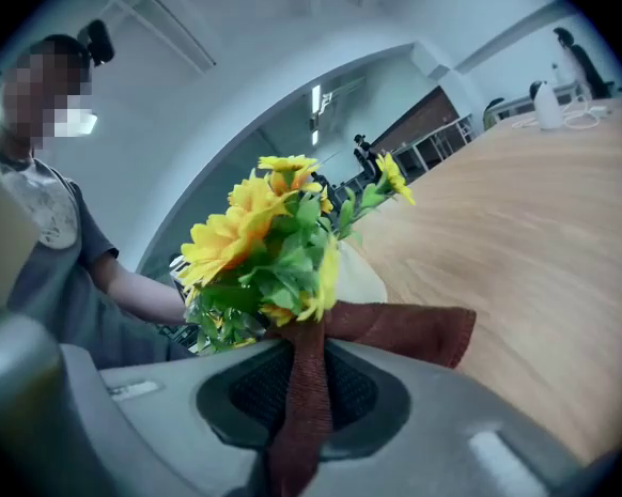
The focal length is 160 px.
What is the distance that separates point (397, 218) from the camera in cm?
32.8

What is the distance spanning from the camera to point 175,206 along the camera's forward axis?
6.559 feet

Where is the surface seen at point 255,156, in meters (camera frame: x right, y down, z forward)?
(-1.765, -2.999, 4.734)

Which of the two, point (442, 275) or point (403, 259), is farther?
point (403, 259)

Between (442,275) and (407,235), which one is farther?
(407,235)

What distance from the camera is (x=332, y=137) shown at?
493.7 cm

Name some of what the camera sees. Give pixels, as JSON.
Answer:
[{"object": "brown cloth", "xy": [308, 389]}, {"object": "pot", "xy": [369, 280]}]

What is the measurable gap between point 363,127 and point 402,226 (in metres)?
5.89

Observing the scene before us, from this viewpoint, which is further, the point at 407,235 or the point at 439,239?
the point at 407,235

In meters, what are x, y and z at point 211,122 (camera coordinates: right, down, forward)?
(-1.302, -1.686, 1.634)

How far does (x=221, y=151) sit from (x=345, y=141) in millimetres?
4639

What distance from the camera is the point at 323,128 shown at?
4.84 m

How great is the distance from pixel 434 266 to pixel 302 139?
6025mm

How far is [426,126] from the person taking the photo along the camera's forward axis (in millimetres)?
2686

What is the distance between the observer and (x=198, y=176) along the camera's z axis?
1.87 metres

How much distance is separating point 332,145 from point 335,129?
59.7cm

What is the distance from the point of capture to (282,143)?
4.87m

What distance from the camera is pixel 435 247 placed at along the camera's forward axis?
18.1 centimetres
